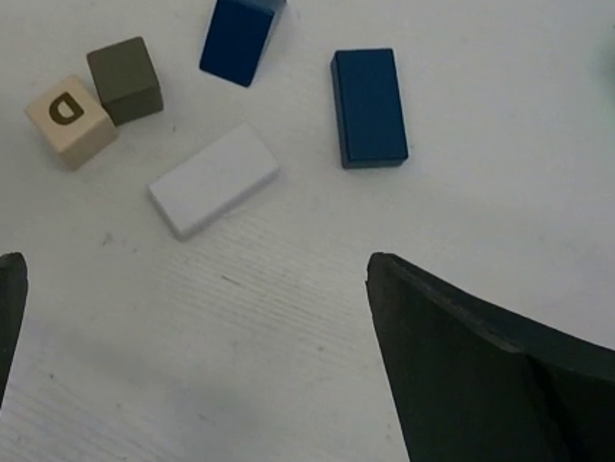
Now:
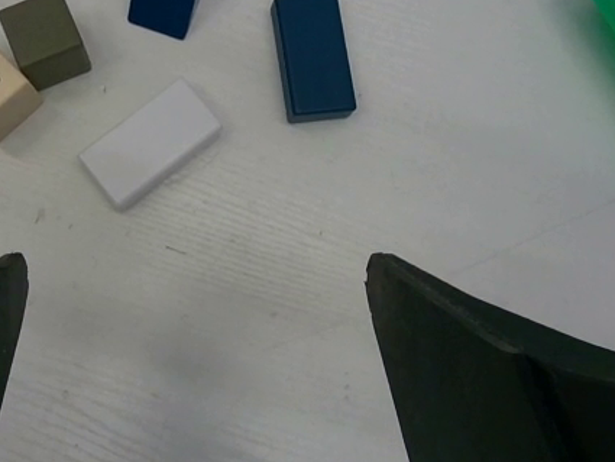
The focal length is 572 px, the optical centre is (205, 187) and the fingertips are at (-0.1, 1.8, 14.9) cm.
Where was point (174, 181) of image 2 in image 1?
[233, 215]
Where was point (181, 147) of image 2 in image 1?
[242, 184]
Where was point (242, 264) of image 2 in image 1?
[292, 298]
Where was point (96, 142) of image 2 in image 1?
[163, 175]
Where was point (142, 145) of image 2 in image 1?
[205, 180]
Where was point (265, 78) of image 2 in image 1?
[323, 126]
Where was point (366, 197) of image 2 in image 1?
[415, 242]
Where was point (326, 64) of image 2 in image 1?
[381, 116]
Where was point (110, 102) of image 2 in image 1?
[179, 139]
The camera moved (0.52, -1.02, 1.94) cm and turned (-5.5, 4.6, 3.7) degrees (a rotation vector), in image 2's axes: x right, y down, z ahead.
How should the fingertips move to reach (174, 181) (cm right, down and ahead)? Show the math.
Same point in image 1: (233, 215)
Lens distortion: small
With the camera's turn undone = (233, 215) rotated by (5.5, -4.6, -3.7) degrees = (187, 160)
Shift in y = 160 − 181 = -21 px
Pixels from centre = 160 − 187 = -27 px
Depth = (focal length × move down − pixels from centre × move ahead) ÷ shift = (572 × (-1.02) − (-27) × 1.94) ÷ (-21) = (-583.44 − (-52.38)) ÷ (-21) = -531.06 ÷ (-21) = 25.3 cm
Right of the camera = (x − centre x) × depth ÷ focal length = (174 − 205) × 25.3 ÷ 572 = -1.4 cm
Down from the camera = (y − centre y) × depth ÷ focal length = (181 − 187) × 25.3 ÷ 572 = -0.3 cm
From the fingertips = (right, down, depth) − fingertips = (-1.4, -0.3, 25.3) − (-0.1, 1.8, 14.9) = (-1.3, -2.1, 10.4) cm
Would closing now pinch that exact spot? no
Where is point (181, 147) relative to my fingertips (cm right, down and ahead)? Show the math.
Same point in image 1: (242, 184)
Lens distortion: small
With the camera's turn undone = (242, 184) rotated by (5.5, -4.6, -3.7) degrees = (194, 128)
Shift in y = 128 − 147 = -19 px
Pixels from centre = 128 − 187 = -59 px
Depth = (focal length × move down − pixels from centre × move ahead) ÷ shift = (572 × (-1.02) − (-59) × 1.94) ÷ (-19) = (-583.44 − (-114.46)) ÷ (-19) = -468.98 ÷ (-19) = 24.7 cm
Right of the camera = (x − centre x) × depth ÷ focal length = (181 − 205) × 24.7 ÷ 572 = -1.0 cm
Down from the camera = (y − centre y) × depth ÷ focal length = (147 − 187) × 24.7 ÷ 572 = -1.7 cm
From the fingertips = (right, down, depth) − fingertips = (-1.0, -1.7, 24.7) − (-0.1, 1.8, 14.9) = (-0.9, -3.5, 9.8) cm
Would closing now pinch that exact spot? no
